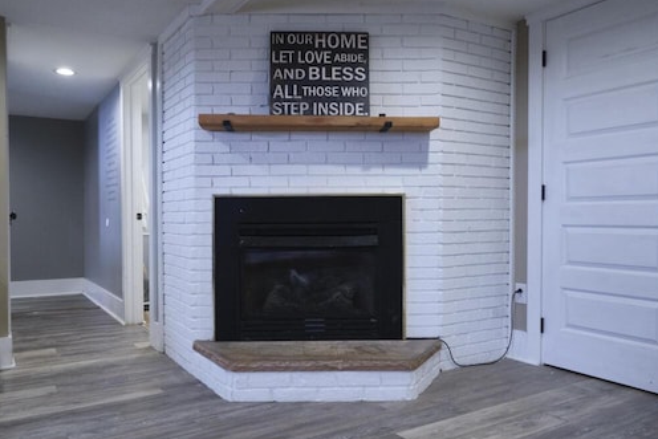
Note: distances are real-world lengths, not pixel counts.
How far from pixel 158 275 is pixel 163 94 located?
1.17 meters

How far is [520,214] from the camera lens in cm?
315

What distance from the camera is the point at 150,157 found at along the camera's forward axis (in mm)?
3355

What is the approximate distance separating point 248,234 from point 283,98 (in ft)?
2.47

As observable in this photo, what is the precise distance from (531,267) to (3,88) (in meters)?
3.28

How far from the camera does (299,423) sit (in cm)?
212

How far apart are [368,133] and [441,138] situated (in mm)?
417

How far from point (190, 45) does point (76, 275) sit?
4.08 metres

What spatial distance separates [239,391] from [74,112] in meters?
4.31

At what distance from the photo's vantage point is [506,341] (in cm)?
315

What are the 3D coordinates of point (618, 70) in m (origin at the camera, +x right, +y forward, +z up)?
(1.47, 2.70, 0.76)

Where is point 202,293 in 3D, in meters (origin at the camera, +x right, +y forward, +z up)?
(-0.70, 2.74, -0.41)

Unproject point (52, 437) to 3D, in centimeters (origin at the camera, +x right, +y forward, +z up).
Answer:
(-111, 193, -88)

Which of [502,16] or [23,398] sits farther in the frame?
[502,16]

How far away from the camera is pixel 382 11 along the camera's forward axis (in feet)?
9.24

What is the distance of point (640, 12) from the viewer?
103 inches

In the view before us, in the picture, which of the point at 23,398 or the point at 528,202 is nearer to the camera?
the point at 23,398

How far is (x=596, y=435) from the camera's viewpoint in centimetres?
207

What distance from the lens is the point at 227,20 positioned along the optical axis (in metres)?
2.77

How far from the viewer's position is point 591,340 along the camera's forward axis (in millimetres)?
2813

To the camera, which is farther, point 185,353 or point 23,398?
point 185,353
